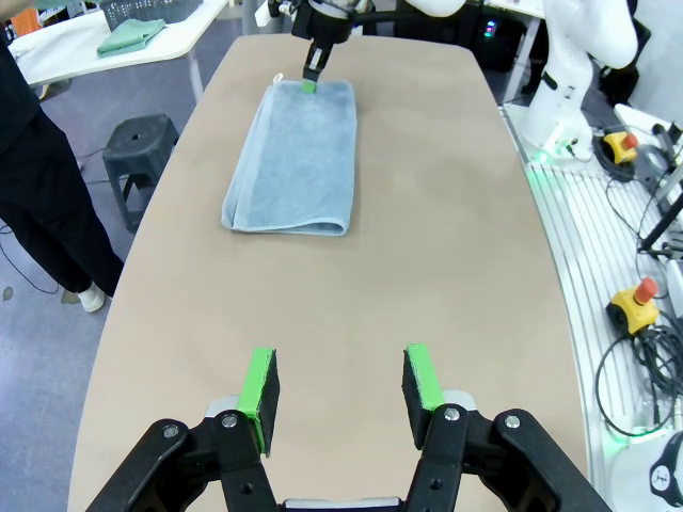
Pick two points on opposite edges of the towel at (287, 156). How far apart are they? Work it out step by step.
Actual size ≈ 18.2 cm
Edges: (241, 154), (355, 159)
Size in the image = √((355 − 241)² + (159 − 154)²) = 114 px
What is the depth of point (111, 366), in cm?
39.6
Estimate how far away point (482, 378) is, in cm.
40.8
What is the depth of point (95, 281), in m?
1.197
